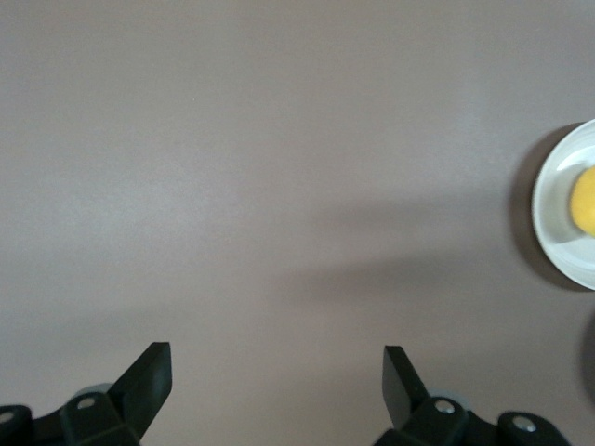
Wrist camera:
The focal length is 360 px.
Calculate the gripper-frame translation, excluding approach, that aligns the gripper with the beige-white plate at <555, 207>. Right: 29.9 cm, up: 6.3 cm
The beige-white plate at <555, 207> — how far ahead of the fingertips along the approach axis? 24.7 cm
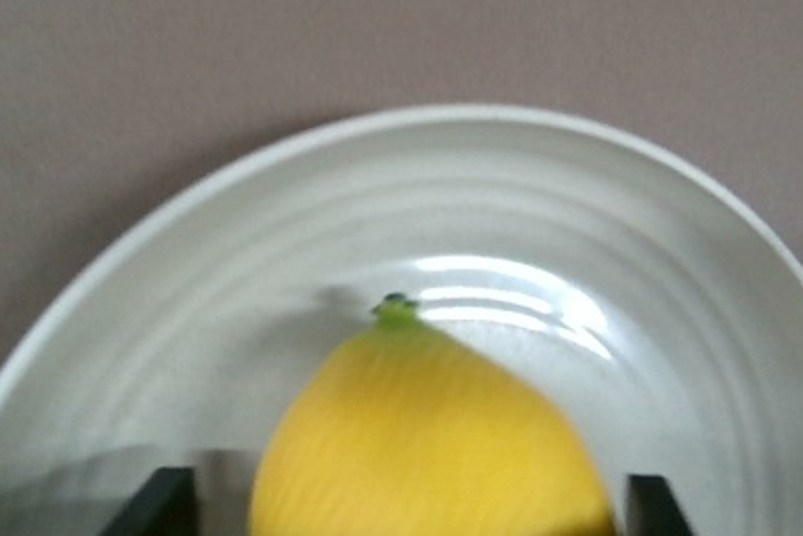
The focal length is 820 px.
Calculate the gripper-frame translation, excluding approach, that aligns the gripper with the lemon. Right: 0.6 cm, up: 1.7 cm
